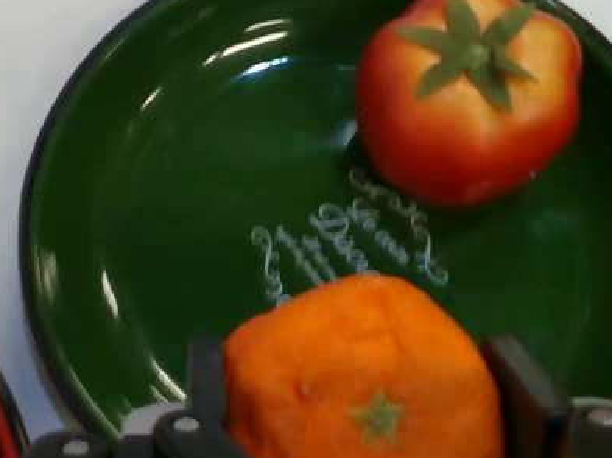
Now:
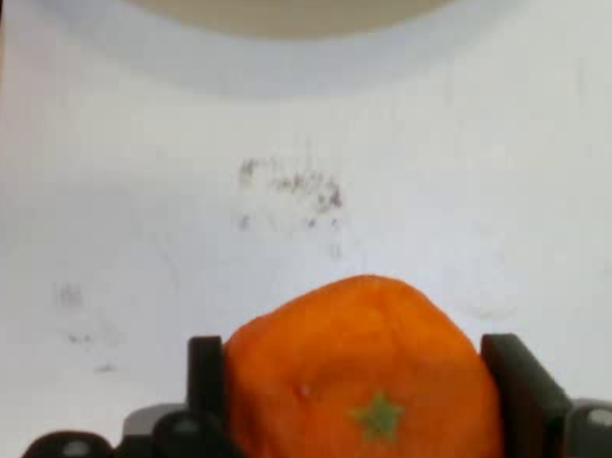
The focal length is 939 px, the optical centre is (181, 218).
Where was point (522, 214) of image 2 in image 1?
out of view
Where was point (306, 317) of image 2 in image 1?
moved
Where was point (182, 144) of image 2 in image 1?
out of view
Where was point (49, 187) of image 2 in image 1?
out of view
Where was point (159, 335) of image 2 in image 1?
out of view
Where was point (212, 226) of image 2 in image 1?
out of view
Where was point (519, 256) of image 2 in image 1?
out of view
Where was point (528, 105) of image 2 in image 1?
out of view
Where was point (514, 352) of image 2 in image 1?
on the gripper
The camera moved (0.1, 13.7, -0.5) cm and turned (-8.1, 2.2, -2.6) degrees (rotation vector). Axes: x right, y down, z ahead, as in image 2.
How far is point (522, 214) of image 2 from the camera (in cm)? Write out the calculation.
In image 1: out of view, so can't triangulate
Depth by eye ≈ 30.6 cm
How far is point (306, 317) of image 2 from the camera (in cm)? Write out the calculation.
In image 1: it moved, so can't triangulate
Depth by eye ≈ 17.5 cm
